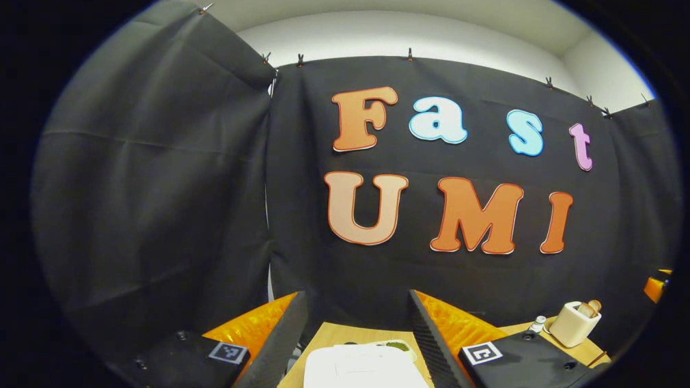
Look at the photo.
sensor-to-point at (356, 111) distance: 0.79m.
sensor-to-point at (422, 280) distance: 0.72m.
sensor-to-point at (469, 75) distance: 0.68m.
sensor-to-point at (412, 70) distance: 0.74m.
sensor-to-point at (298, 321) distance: 0.12m.
